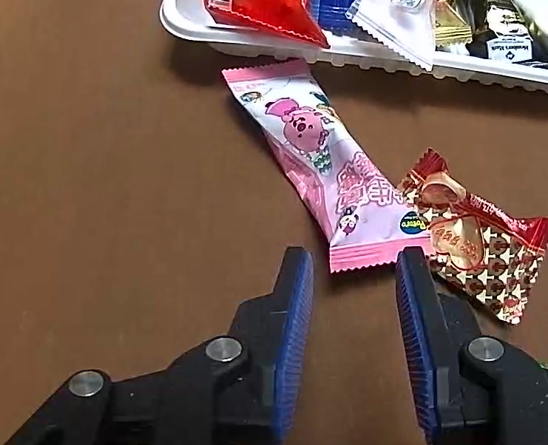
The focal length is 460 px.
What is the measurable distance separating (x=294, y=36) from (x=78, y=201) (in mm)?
134

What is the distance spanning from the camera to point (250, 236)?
209mm

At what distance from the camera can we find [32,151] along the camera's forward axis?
22.5 centimetres

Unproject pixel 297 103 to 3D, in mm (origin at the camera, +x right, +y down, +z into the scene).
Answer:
(11, -57, 214)

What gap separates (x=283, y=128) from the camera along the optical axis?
0.210 meters

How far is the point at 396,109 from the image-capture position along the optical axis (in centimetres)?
24.4

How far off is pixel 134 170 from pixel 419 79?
0.172 m

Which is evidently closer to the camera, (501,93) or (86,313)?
(86,313)

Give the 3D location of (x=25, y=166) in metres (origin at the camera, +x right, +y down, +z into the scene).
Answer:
(-0.135, -0.024, 0.220)

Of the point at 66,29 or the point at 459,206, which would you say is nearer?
the point at 459,206

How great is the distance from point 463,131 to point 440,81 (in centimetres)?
3.9

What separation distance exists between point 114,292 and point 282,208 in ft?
0.287

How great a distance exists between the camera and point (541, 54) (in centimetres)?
23.4

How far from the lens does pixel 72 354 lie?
0.181 m

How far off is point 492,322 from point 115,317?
16.6 centimetres

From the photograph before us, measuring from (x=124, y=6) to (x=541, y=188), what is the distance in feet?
0.950

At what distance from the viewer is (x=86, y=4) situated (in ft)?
0.913

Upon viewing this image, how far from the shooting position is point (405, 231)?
0.186 m

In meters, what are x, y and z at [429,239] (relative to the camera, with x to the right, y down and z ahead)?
(0.066, 0.008, 0.189)

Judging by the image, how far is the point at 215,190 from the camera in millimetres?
218
